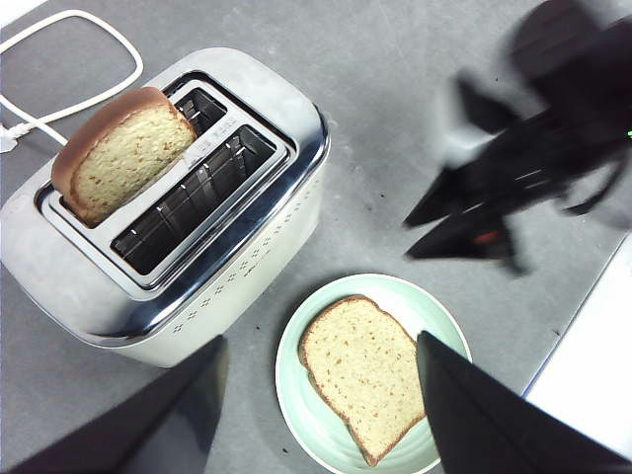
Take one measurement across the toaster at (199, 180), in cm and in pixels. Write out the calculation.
Physical size ≈ 24.8 cm
Edge pixels: (58, 323), (293, 87)
Apparent size = √((293 − 58)² + (323 − 87)²) = 333 px
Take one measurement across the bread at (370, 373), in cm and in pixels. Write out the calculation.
Physical size ≈ 13.4 cm
Edge pixels: (325, 309), (409, 428)
Apparent size = √((409 − 325)² + (428 − 309)²) = 146 px
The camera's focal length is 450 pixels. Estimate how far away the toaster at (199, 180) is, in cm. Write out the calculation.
Distance = focal length × physical size ÷ apparent size = 450 × 24.8 ÷ 333 = 33.5 cm
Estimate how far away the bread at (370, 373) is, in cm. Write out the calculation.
Distance = focal length × physical size ÷ apparent size = 450 × 13.4 ÷ 146 = 41.3 cm
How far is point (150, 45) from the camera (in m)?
0.610
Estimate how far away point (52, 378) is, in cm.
45.3
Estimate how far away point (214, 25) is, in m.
0.633
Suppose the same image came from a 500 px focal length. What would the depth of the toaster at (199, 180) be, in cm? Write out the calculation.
Distance = focal length × physical size ÷ apparent size = 500 × 24.8 ÷ 333 = 37.2 cm
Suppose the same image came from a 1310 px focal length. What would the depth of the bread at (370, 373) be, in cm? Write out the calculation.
Distance = focal length × physical size ÷ apparent size = 1310 × 13.4 ÷ 146 = 120.2 cm
